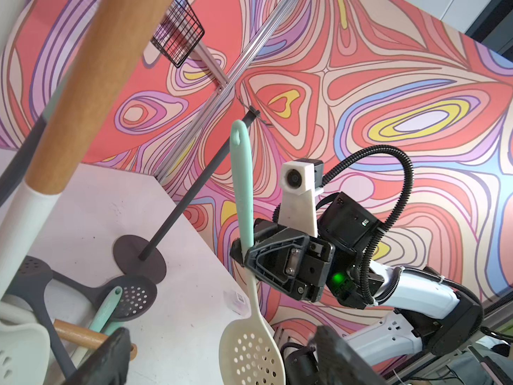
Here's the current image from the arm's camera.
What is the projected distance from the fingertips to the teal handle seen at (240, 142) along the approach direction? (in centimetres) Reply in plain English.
Counting only the direction the gripper points, the teal handle seen at (240, 142) is ahead of the jaw tips by 12.8 centimetres.

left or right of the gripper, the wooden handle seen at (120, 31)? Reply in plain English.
The wooden handle seen at (120, 31) is positioned to the gripper's left.

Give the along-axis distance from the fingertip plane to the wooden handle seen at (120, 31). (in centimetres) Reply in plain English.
The forward distance from the fingertips along the gripper's axis to the wooden handle seen at (120, 31) is 3.7 centimetres.

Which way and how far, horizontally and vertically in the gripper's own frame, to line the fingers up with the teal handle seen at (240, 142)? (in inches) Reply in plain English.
The sideways and vertical offset from the gripper's axis to the teal handle seen at (240, 142) is 0.6 inches to the right and 1.8 inches up.

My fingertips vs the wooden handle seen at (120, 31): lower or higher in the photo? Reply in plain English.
The fingertips are lower in the photo.

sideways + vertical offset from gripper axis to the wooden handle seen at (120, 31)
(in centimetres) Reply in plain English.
To line the gripper up with the wooden handle seen at (120, 31) in its own frame, it should move 3.5 centimetres to the left and 10.2 centimetres up.

